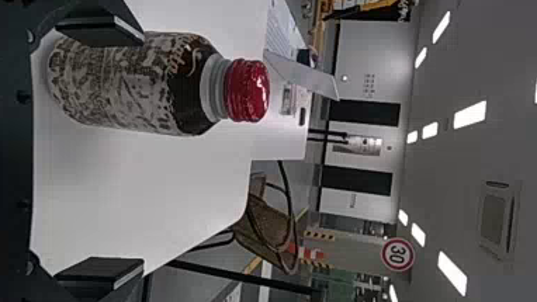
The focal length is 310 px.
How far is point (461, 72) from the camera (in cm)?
478.4
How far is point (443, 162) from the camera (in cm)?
513.8
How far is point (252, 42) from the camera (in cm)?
53.8
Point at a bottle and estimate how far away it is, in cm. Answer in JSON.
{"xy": [162, 87], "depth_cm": 16.8}
